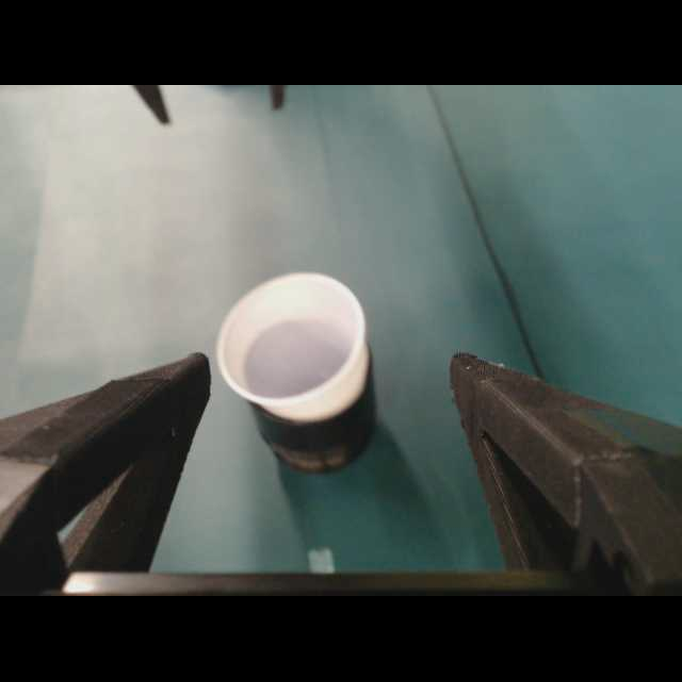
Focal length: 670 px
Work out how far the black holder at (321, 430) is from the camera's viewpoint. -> 34.8cm
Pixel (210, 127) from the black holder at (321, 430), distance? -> 35.9cm
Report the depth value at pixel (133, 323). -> 46.5cm
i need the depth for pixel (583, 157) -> 52.6cm
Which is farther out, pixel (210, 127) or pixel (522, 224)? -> pixel (210, 127)
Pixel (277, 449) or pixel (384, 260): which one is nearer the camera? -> pixel (277, 449)
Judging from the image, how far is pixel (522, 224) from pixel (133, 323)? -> 28.9cm
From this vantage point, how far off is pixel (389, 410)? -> 41.0cm
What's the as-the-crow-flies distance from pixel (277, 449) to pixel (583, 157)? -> 34.5cm
